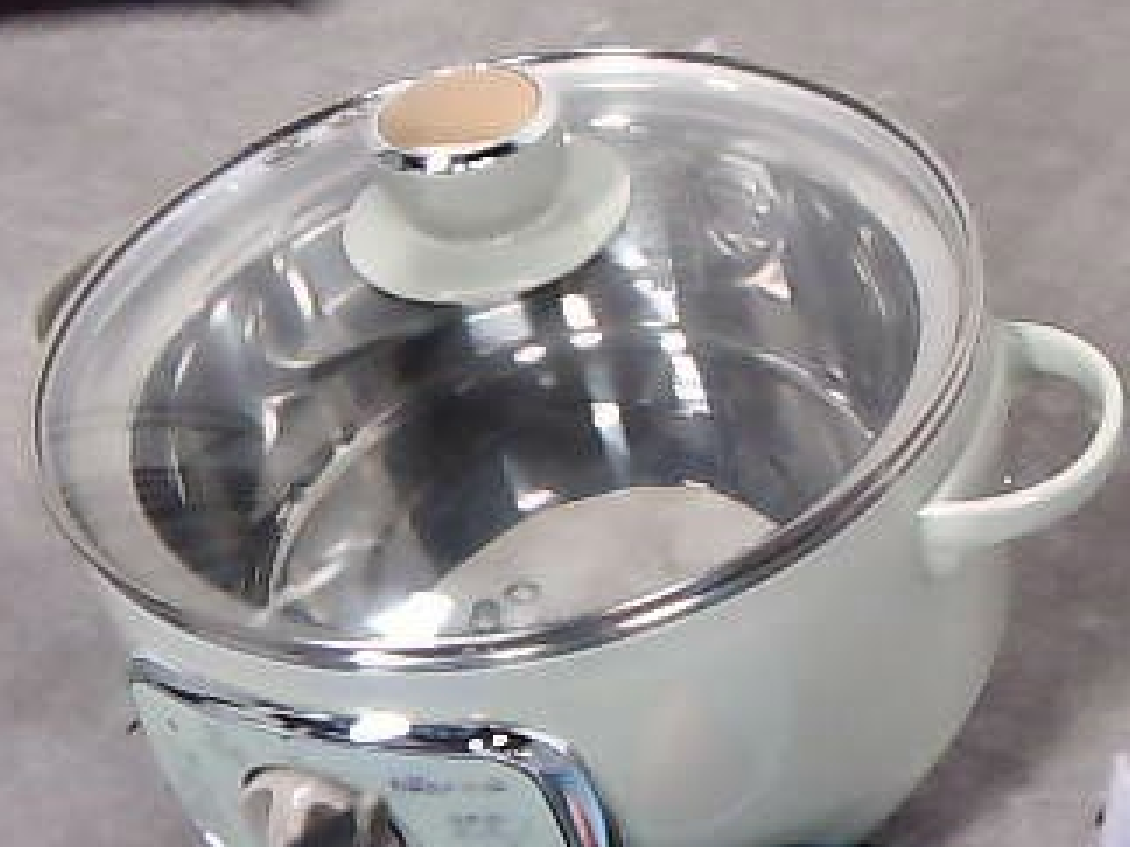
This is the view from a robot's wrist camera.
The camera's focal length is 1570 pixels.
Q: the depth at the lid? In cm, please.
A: 50.2 centimetres
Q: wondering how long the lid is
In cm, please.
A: 23.6 centimetres
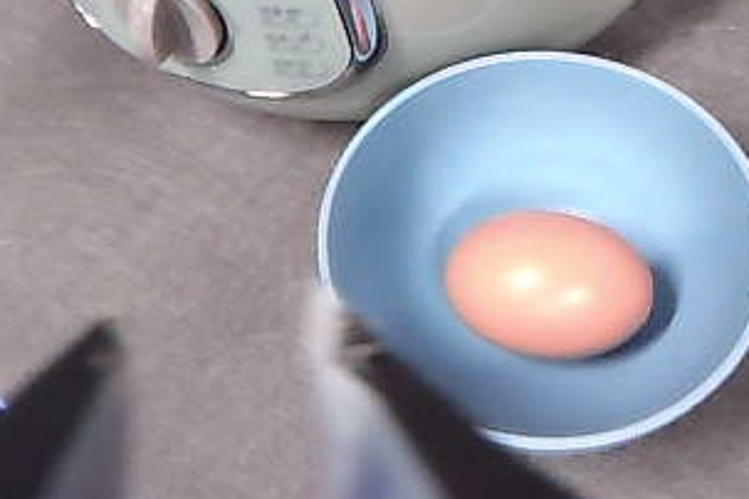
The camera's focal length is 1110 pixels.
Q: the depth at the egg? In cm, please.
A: 32.1 centimetres
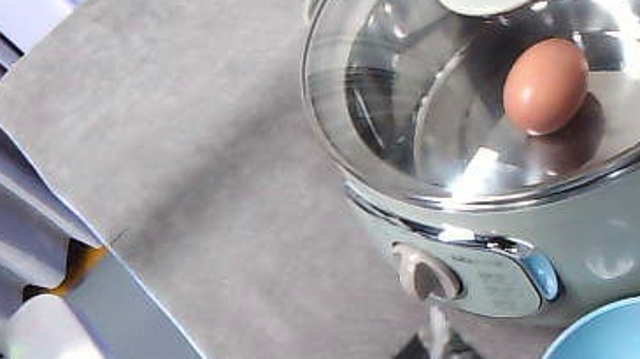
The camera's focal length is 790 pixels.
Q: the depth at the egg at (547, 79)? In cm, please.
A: 41.8 centimetres
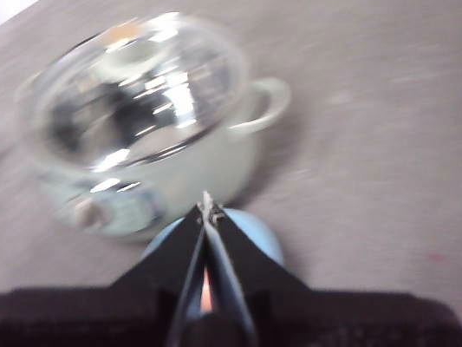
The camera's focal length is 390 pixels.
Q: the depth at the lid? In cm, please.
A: 51.1 centimetres
